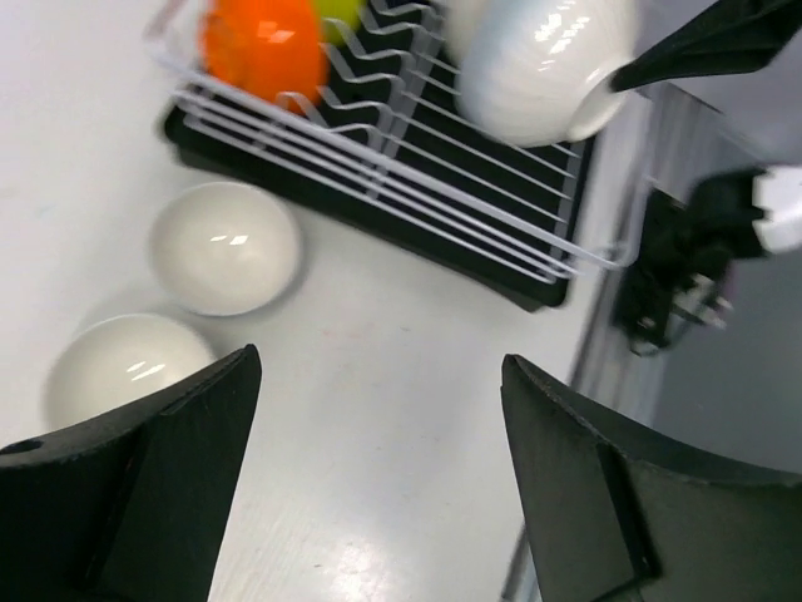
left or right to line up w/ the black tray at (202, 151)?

left

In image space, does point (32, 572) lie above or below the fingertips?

below

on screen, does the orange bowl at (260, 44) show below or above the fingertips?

above

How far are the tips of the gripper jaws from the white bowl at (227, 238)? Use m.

0.330 meters

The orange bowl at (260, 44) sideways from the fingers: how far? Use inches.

left: 4.0 inches

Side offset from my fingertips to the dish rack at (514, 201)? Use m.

right: 0.118 meters

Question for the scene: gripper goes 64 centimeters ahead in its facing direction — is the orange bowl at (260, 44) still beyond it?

no

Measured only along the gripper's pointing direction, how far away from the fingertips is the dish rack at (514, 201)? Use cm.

31.6 centimeters

